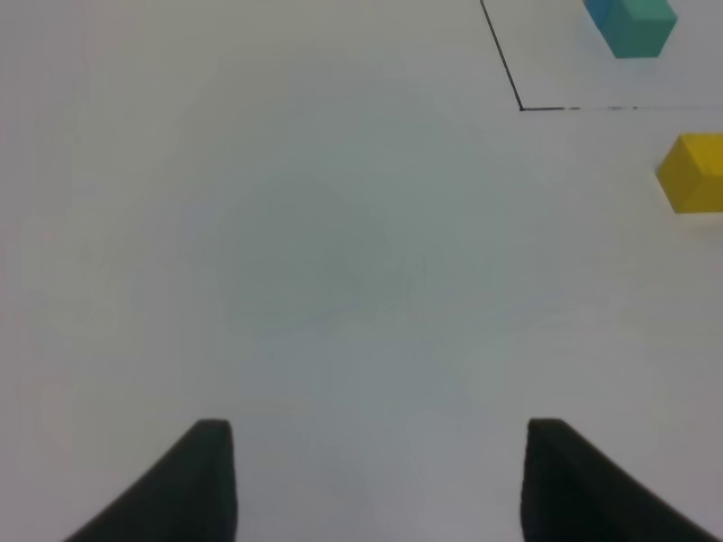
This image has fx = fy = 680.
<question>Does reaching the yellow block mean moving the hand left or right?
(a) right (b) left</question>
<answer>a</answer>
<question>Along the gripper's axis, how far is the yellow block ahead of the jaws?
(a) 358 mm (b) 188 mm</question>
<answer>a</answer>
